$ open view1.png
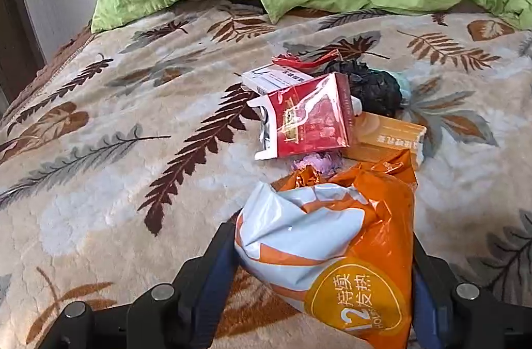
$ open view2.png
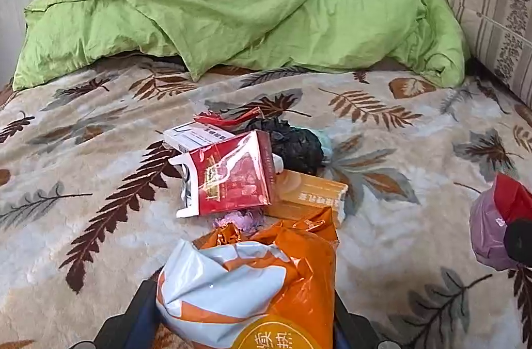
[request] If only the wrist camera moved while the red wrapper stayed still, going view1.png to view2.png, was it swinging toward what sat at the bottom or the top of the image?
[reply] the top
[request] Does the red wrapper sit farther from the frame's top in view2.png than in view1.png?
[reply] yes
